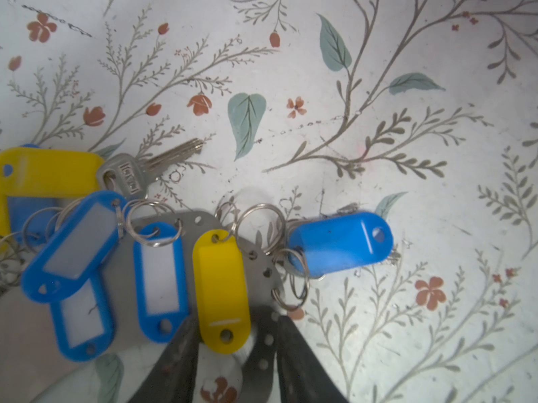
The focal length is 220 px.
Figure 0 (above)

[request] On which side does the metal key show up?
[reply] Left.
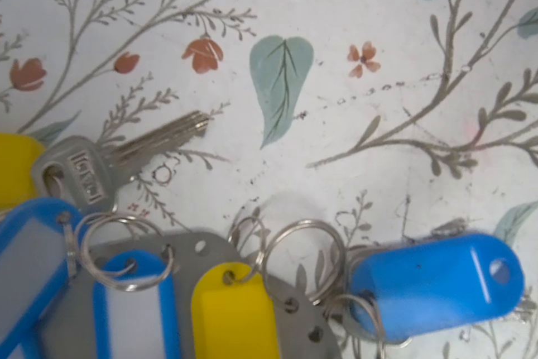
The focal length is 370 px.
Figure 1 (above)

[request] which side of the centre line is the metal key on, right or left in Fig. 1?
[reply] Left.
